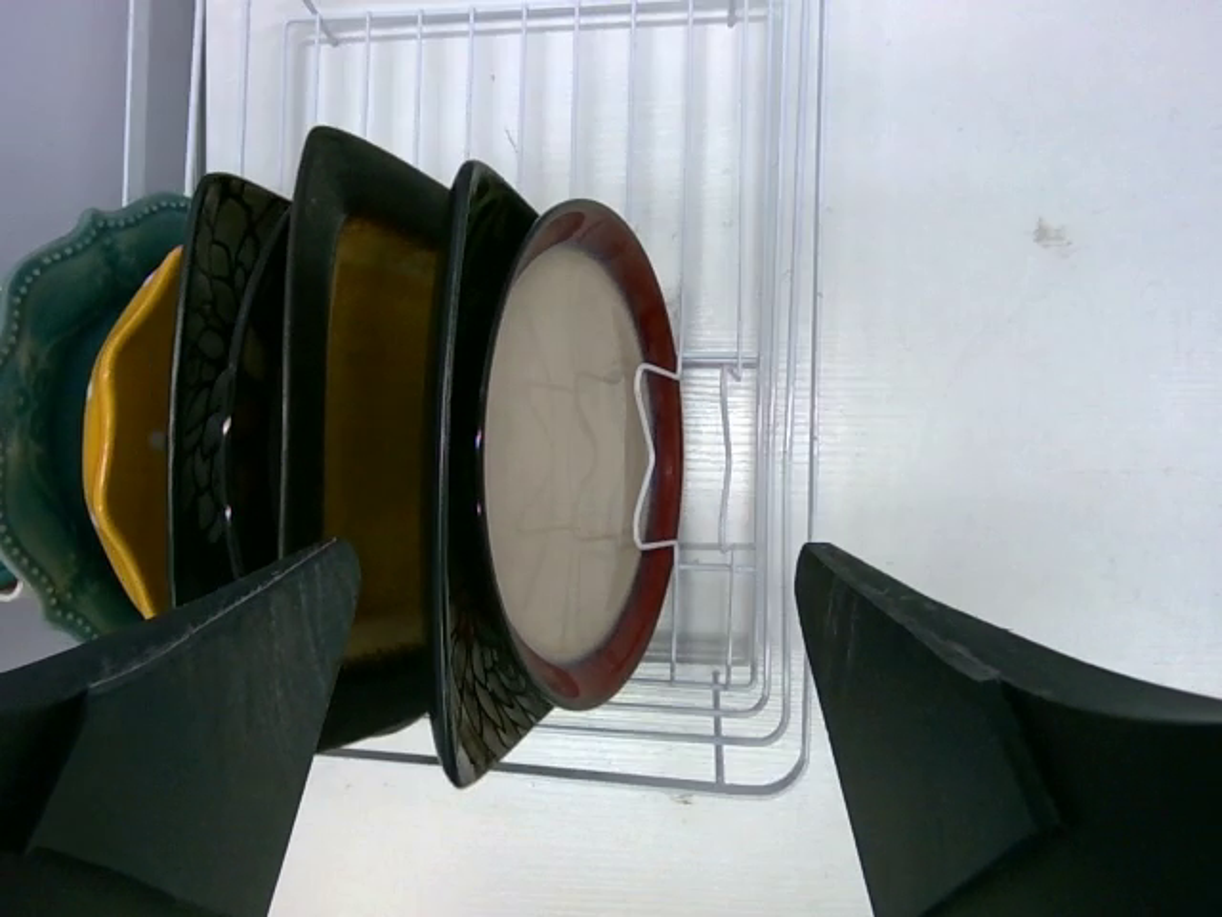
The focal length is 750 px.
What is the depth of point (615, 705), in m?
0.414
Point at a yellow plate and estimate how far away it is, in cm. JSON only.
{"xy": [128, 383], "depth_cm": 25.1}
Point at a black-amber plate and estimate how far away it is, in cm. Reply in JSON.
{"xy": [367, 230], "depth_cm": 25.2}
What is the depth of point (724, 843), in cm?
40.5
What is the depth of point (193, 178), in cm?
45.1
